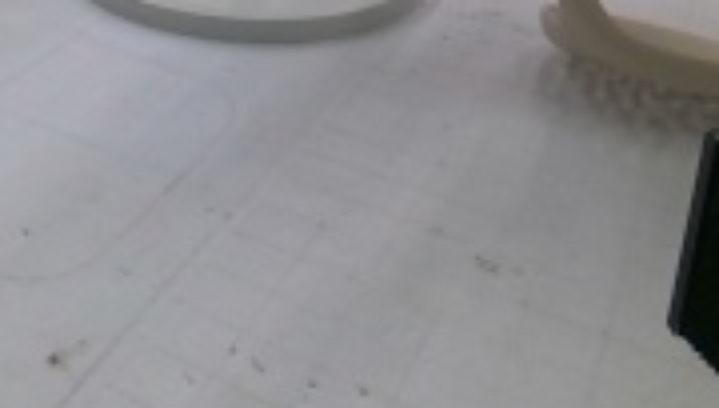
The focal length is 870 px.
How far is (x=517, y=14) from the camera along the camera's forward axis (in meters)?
0.483

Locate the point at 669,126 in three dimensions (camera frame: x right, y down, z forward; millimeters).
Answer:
(129, -35, 408)

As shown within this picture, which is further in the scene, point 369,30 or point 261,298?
point 369,30

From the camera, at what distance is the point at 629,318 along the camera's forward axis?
305 millimetres

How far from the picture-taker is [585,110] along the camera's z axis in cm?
40.8

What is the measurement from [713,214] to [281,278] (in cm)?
20.6

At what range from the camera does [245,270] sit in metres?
0.291

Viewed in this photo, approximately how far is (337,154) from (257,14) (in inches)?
4.03

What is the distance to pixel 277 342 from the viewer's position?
0.880 ft

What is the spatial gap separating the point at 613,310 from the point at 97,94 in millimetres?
215

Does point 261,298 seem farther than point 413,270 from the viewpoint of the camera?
No

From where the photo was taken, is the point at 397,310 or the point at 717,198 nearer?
the point at 717,198

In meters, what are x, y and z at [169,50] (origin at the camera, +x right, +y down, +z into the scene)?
(-0.090, -0.073, 0.401)

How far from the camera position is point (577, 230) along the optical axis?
338mm

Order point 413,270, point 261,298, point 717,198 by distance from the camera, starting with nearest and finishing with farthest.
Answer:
point 717,198 < point 261,298 < point 413,270

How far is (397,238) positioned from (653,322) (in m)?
0.083

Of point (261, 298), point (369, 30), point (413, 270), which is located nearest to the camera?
point (261, 298)

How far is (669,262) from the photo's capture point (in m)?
0.330

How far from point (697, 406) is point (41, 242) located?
0.672 feet

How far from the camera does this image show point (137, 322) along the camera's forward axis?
0.264m

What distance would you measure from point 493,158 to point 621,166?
5.1cm

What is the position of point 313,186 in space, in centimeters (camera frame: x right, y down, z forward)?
(-1.9, -0.7, 33.5)

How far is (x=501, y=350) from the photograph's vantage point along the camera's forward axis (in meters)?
0.283
